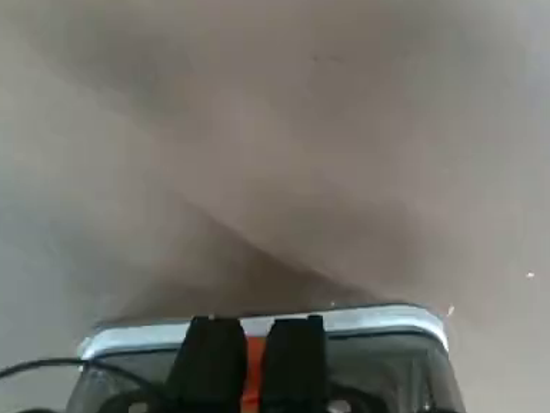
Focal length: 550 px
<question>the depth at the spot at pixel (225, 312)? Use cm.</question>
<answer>19.4 centimeters</answer>
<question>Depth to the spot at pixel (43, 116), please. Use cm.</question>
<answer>15.1 centimeters</answer>
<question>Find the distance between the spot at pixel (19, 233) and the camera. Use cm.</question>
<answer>17.6 centimeters</answer>
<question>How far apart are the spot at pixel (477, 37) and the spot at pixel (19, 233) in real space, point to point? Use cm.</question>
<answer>14.6 centimeters</answer>
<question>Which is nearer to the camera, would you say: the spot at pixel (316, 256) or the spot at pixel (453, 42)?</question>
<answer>The spot at pixel (453, 42)</answer>
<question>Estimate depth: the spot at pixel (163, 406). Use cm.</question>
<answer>10.7 centimeters</answer>
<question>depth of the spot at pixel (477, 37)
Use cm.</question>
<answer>13.4 centimeters</answer>
